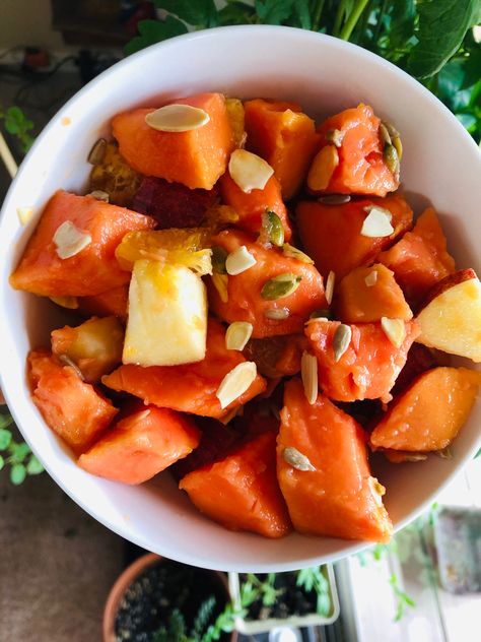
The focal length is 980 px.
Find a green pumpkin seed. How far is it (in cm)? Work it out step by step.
Position in the image: (280, 286)
Opposite edges: (261, 296), (301, 277)
Apparent size = sqrt((301 - 261)**2 + (296 - 277)**2) = 44 px
Physical size ~ 1.2 cm
Distance = focal length * physical size / apparent size = 980 * 1.2 / 44 = 26.7 cm
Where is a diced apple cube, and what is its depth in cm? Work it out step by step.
Position in the image: (165, 316)
Opposite edges: (164, 365), (166, 265)
Apparent size = sqrt((166 - 164)**2 + (365 - 265)**2) = 100 px
Physical size ~ 2.7 cm
Distance = focal length * physical size / apparent size = 980 * 2.7 / 100 = 26.5 cm
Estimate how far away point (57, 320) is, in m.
0.294
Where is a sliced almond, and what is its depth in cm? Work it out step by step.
Position in the image: (177, 118)
Opposite edges: (145, 119), (209, 117)
Apparent size = sqrt((209 - 145)**2 + (119 - 117)**2) = 64 px
Physical size ~ 1.8 cm
Distance = focal length * physical size / apparent size = 980 * 1.8 / 64 = 27.6 cm
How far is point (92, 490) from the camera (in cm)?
28.0
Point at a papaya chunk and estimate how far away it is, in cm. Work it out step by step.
Position in the image: (330, 472)
Opposite edges: (287, 383), (362, 539)
Apparent size = sqrt((362 - 287)**2 + (539 - 383)**2) = 173 px
Physical size ~ 4.9 cm
Distance = focal length * physical size / apparent size = 980 * 4.9 / 173 = 27.8 cm
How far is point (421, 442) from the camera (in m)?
0.286
